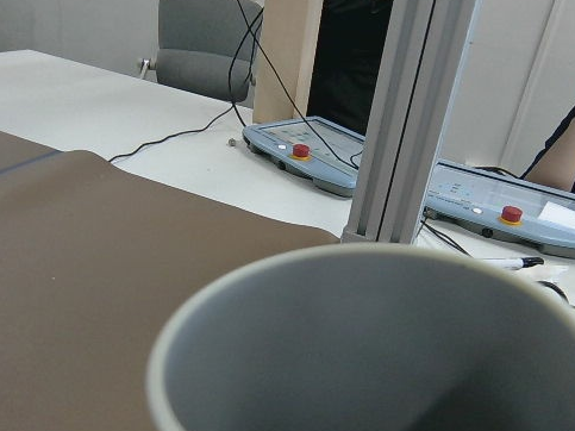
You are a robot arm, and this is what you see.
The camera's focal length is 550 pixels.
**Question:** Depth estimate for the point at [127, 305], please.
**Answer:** 41.9 cm.

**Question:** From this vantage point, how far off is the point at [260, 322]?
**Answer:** 13.3 cm.

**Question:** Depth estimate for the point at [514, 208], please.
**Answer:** 83.3 cm.

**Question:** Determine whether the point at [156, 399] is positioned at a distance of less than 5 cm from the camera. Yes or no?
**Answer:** No.

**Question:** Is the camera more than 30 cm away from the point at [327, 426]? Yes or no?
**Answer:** No.

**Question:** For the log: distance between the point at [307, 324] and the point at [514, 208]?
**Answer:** 77.4 cm.

